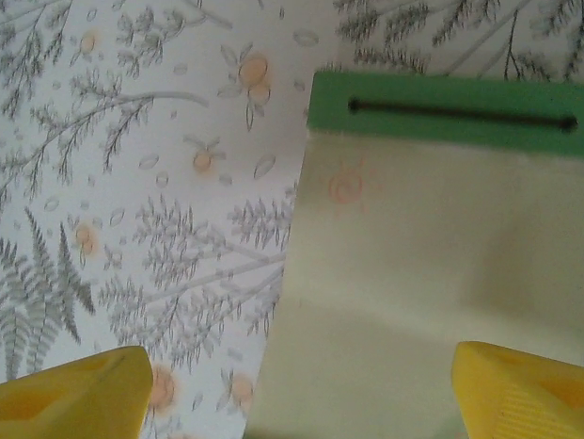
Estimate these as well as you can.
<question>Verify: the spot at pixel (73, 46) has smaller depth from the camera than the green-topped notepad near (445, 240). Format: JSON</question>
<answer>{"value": false}</answer>
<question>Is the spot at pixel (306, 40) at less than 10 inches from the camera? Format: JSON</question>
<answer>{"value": true}</answer>
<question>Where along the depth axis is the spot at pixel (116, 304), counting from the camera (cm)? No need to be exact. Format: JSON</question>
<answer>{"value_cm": 18}</answer>
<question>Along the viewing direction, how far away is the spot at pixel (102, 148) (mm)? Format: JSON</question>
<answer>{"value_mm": 178}</answer>
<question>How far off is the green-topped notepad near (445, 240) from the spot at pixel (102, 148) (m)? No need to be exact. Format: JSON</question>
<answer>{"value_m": 0.16}</answer>
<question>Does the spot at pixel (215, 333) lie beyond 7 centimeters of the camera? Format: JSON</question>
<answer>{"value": true}</answer>
